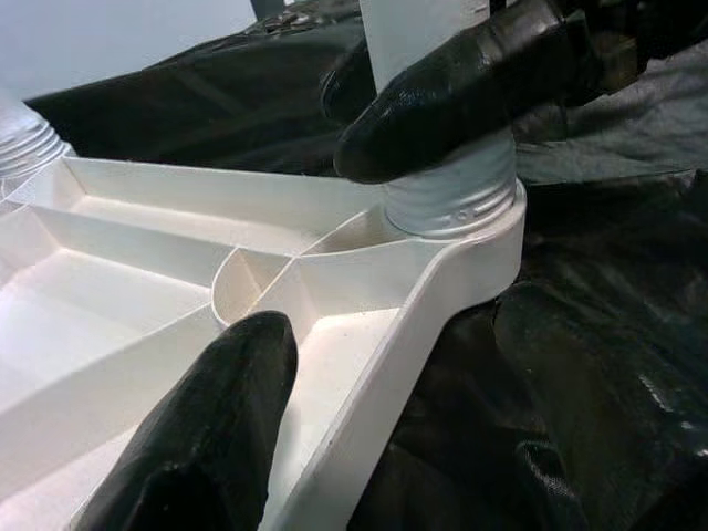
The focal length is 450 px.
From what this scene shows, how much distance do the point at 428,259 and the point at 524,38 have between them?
7.8cm

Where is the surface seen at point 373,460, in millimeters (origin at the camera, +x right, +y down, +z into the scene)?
(5, 60, 137)

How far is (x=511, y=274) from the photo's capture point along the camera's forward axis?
170mm

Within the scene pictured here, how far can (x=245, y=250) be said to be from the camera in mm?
183

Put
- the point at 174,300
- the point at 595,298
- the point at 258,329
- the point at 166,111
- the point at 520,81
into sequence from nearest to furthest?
the point at 258,329 < the point at 520,81 < the point at 595,298 < the point at 174,300 < the point at 166,111

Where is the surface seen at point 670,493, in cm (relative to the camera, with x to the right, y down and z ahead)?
(4.0, 2.9, 5.6)

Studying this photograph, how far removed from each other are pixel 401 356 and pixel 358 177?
0.198 ft

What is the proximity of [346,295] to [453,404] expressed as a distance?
0.056 metres

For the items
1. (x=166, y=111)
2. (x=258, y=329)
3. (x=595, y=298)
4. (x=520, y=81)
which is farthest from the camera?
(x=166, y=111)

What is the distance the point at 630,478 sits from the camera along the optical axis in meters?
0.062

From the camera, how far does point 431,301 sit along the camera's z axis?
158mm

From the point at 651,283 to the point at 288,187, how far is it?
16.4cm

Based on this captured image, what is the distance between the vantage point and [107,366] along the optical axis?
0.495 feet

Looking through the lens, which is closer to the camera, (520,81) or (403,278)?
(520,81)

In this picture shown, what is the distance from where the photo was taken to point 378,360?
0.129 meters

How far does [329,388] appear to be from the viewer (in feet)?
0.529

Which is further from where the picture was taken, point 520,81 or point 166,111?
point 166,111

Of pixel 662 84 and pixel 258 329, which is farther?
pixel 662 84

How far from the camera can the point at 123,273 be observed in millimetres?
249

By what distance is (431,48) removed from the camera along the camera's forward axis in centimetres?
13.1

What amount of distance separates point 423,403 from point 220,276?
0.090 meters

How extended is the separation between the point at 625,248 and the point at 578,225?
2.3cm

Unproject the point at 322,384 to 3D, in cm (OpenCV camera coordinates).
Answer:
(-1.2, 4.4, 16.3)
